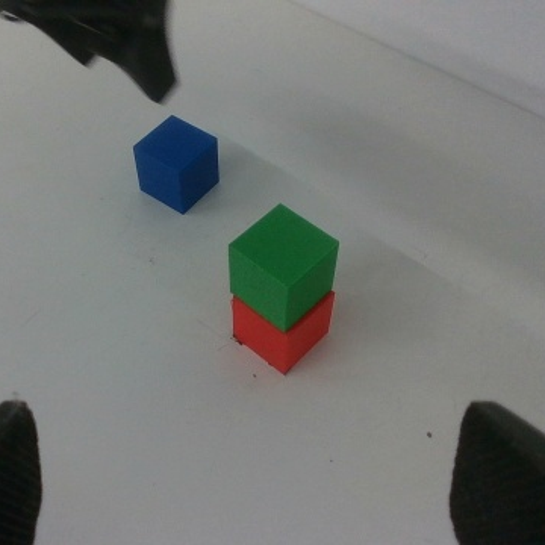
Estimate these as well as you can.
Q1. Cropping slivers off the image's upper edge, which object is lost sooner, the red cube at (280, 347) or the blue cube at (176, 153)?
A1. the blue cube

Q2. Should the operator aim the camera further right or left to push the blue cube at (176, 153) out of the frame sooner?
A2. right

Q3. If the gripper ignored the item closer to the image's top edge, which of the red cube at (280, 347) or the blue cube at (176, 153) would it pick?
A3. the red cube

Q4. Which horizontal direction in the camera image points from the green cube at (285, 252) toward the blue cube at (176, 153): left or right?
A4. left

